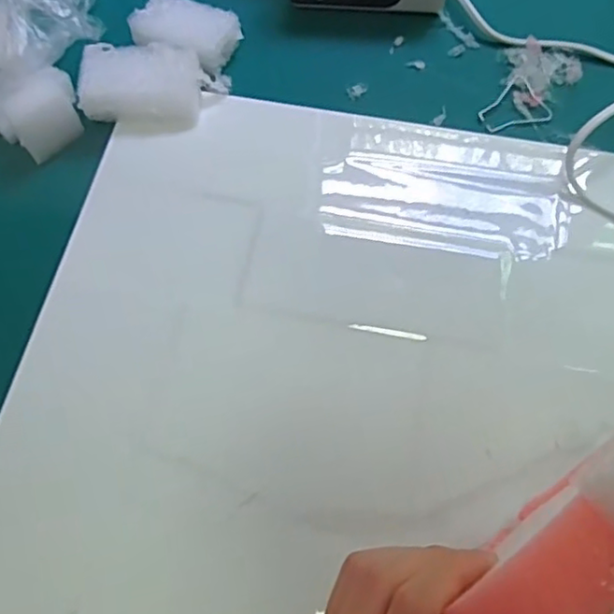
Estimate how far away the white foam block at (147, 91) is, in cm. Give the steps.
Edge pixels: (77, 82), (201, 93)
True span ~ 6.8 cm
Apparent span = sqrt((201 - 77)**2 + (93 - 82)**2) = 124 px
Focal length ~ 640 px
Distance from the camera = focal length * true span / apparent span = 640 * 6.8 / 124 = 35.1 cm
